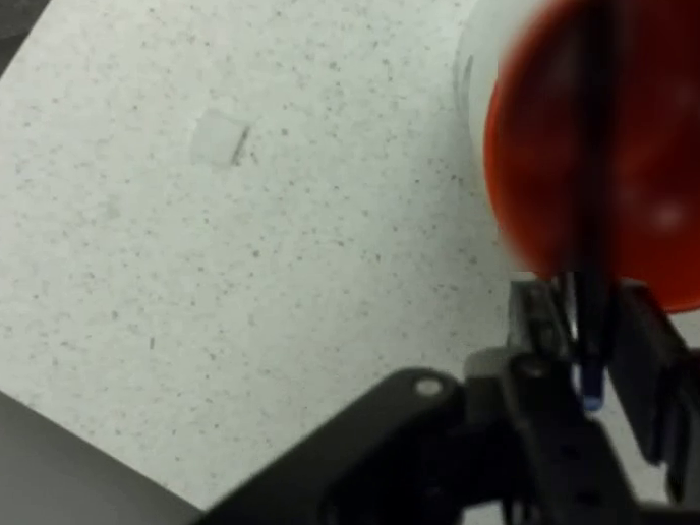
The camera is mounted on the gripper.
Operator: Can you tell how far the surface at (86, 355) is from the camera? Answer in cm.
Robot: It's roughly 29.8 centimeters from the lens.
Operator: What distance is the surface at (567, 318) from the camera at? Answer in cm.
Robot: It's about 15.7 centimeters away.
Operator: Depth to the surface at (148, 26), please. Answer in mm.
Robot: Around 248 millimeters.
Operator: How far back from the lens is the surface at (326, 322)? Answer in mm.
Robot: It's 284 millimeters away.
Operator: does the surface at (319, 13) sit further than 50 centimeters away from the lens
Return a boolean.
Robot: False
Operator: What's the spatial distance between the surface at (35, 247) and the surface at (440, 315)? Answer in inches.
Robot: ~5.8 inches
